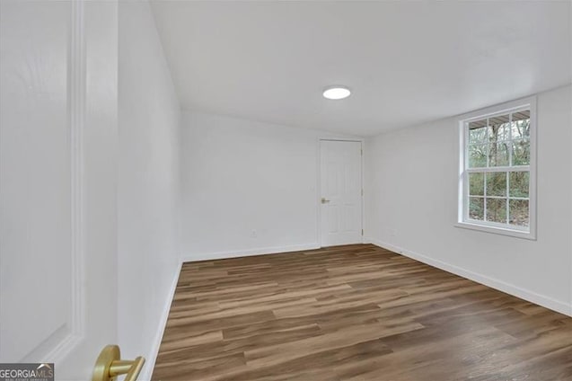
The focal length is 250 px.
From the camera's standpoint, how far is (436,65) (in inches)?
81.9

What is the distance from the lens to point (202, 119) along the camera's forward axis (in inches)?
157

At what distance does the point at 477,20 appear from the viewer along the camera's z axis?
1.53 m

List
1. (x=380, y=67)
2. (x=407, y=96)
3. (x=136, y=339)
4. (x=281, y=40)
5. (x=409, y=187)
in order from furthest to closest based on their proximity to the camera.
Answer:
(x=409, y=187) > (x=407, y=96) > (x=380, y=67) > (x=281, y=40) > (x=136, y=339)

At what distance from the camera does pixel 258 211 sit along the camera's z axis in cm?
433

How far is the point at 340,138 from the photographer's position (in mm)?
4835

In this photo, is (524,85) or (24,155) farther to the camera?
(524,85)

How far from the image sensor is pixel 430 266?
12.1 ft

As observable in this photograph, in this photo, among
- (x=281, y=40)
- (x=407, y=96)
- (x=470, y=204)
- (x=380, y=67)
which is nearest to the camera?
(x=281, y=40)

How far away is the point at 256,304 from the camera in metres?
2.58

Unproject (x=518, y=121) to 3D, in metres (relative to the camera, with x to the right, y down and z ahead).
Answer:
(2.59, -0.76, 2.82)

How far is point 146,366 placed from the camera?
4.97 ft

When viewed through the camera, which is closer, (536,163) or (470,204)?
(536,163)

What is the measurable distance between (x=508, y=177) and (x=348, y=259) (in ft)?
7.56

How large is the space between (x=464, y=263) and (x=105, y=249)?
392 centimetres

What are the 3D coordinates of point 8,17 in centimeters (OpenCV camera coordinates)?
(-32, -20, 29)

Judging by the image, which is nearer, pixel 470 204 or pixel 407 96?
pixel 407 96

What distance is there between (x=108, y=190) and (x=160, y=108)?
1.73 m

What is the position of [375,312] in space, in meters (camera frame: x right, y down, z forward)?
(0.85, 1.16, 2.40)

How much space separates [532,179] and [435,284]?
4.95ft

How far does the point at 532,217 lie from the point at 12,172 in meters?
3.66

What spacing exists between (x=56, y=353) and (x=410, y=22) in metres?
2.10

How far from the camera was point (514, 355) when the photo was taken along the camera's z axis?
180 cm
